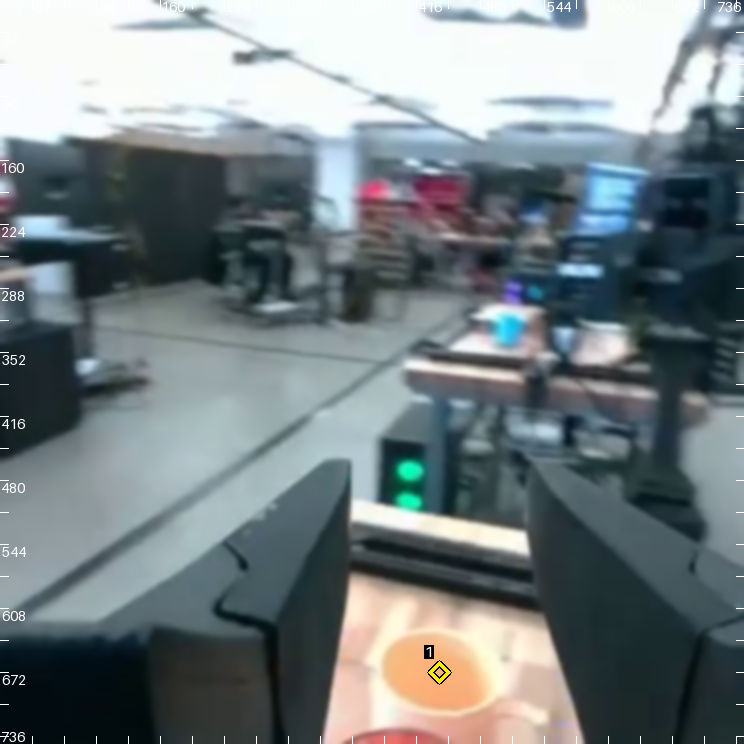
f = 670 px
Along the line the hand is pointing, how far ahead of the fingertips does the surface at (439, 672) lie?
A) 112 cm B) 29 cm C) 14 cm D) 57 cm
B
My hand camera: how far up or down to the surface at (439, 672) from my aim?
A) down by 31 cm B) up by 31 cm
A
